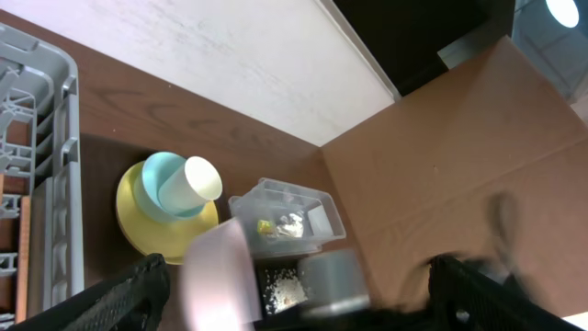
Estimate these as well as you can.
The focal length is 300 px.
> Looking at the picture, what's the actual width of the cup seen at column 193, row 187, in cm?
6.5
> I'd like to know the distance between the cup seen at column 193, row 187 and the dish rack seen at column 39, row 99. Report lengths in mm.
231
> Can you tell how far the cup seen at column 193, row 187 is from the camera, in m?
0.451
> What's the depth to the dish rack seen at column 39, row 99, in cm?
39.6
